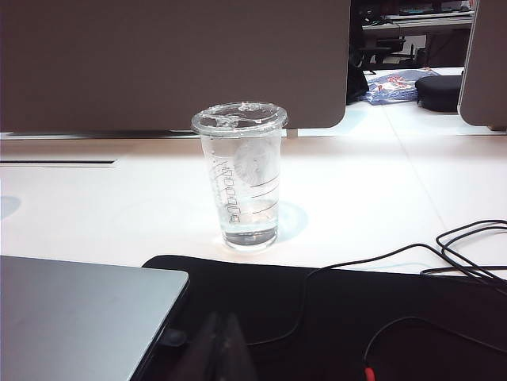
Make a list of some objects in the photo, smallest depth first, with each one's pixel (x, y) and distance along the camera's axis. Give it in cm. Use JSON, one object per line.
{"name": "silver laptop", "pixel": [62, 321], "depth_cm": 29.3}
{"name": "black desk mat", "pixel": [344, 309], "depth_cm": 30.8}
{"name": "clear plastic cup", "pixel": [241, 141], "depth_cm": 33.3}
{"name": "thin black cable", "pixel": [436, 271], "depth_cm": 35.4}
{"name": "computer monitor", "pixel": [482, 101], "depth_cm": 64.8}
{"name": "computer monitor", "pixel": [98, 67], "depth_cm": 71.5}
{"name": "black case", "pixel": [435, 93], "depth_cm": 81.6}
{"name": "clear plastic bag", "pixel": [397, 86], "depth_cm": 95.6}

